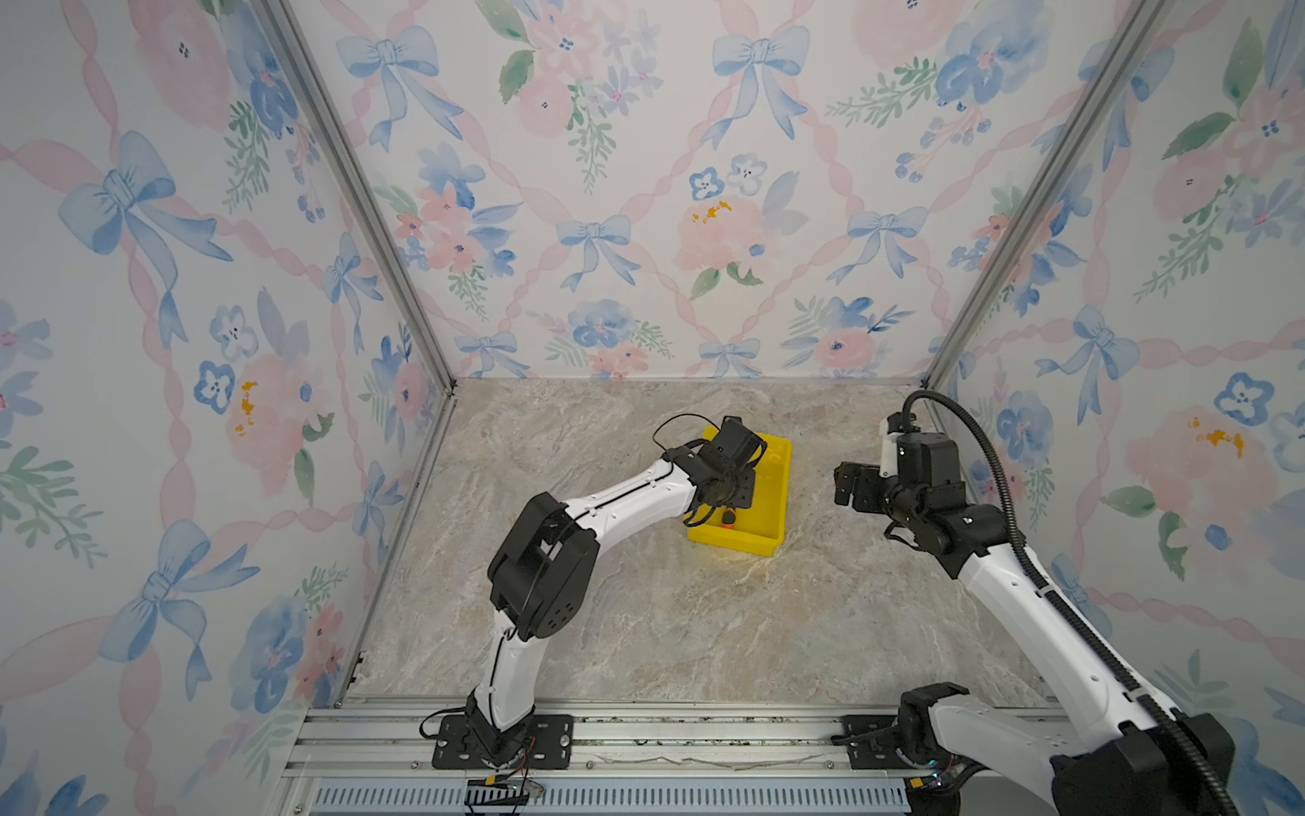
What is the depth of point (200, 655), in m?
0.591
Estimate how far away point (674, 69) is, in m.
0.780
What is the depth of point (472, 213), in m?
0.944
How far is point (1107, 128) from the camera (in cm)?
77.8
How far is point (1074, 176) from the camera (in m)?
0.840
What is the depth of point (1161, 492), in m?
0.696
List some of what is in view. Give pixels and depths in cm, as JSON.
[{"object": "aluminium base rail", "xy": [631, 757], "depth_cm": 74.8}]
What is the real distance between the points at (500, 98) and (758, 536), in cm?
83.2
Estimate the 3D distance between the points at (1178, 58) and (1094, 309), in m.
0.330
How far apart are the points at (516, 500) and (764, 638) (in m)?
0.536
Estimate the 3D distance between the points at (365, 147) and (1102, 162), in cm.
118.1
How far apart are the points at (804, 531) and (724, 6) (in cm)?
85.7
